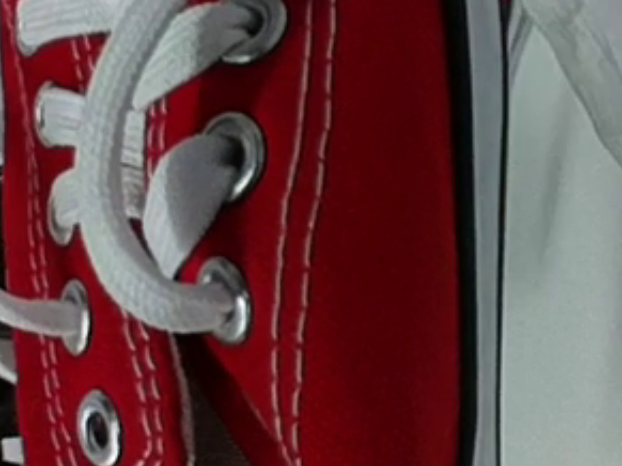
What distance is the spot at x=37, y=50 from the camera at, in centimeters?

10.4cm

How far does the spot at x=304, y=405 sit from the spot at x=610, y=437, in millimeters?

313mm

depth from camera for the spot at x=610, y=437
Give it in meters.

0.336m

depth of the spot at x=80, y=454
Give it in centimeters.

8.8cm

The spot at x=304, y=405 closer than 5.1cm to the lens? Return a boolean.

false

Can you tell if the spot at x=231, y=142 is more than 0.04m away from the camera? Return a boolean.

true

